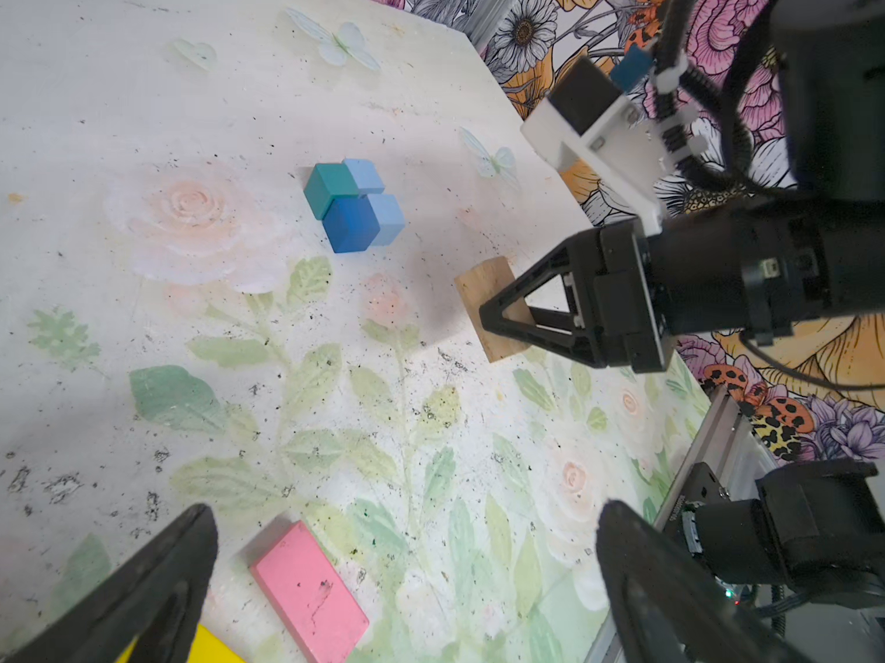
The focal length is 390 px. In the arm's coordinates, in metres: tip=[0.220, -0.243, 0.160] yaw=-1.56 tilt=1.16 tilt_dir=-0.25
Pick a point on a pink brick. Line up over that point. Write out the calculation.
Pink brick: at (316, 606)
Going straight down, the gripper lands at: (262, 569)
Error right in the image ≈ 0.029 m
Error up in the image ≈ -0.013 m
Image right, in the arm's axes = (cos(yaw), sin(yaw)) = (cos(-1.56), sin(-1.56)) = (0.011, -1.000)
Image up, in the arm's axes = (-sin(yaw), cos(yaw)) = (1.000, 0.011)
Move = error right × image right + error up × image up = 0.029 × (0.011, -1.000) + (-0.013) × (1.000, 0.011) = (-0.013, -0.029) m
New position = tip + move = (0.220, -0.243) + (-0.013, -0.029) = (0.207, -0.272) m
Length of the move = √((-0.013)² + (-0.029)²) = 0.032 m
Already lined up (within 0.02 m)? 0.032 ≥ 0.02, so no
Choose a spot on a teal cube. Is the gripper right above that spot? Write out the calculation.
Teal cube: at (332, 183)
Going straight down, the gripper lands at: (262, 569)
Error right in the image ≈ 0.000 m
Error up in the image ≈ 0.240 m
Image right, in the arm's axes = (cos(yaw), sin(yaw)) = (cos(-1.56), sin(-1.56)) = (0.011, -1.000)
Image up, in the arm's axes = (-sin(yaw), cos(yaw)) = (1.000, 0.011)
Move = error right × image right + error up × image up = 0.000 × (0.011, -1.000) + 0.240 × (1.000, 0.011) = (0.240, 0.003) m
New position = tip + move = (0.220, -0.243) + (0.240, 0.003) = (0.460, -0.240) m
Length of the move = √(0.240² + 0.003²) = 0.240 m
Lined up (within 0.02 m)? 0.240 ≥ 0.02, so no
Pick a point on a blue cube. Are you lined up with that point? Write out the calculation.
Blue cube: at (386, 208)
Going straight down, the gripper lands at: (262, 569)
Error right in the image ≈ 0.048 m
Error up in the image ≈ 0.241 m
Image right, in the arm's axes = (cos(yaw), sin(yaw)) = (cos(-1.56), sin(-1.56)) = (0.011, -1.000)
Image up, in the arm's axes = (-sin(yaw), cos(yaw)) = (1.000, 0.011)
Move = error right × image right + error up × image up = 0.048 × (0.011, -1.000) + 0.241 × (1.000, 0.011) = (0.242, -0.045) m
New position = tip + move = (0.220, -0.243) + (0.242, -0.045) = (0.462, -0.288) m
Length of the move = √(0.242² + (-0.045)²) = 0.246 m
Lined up (within 0.02 m)? 0.246 ≥ 0.02, so no
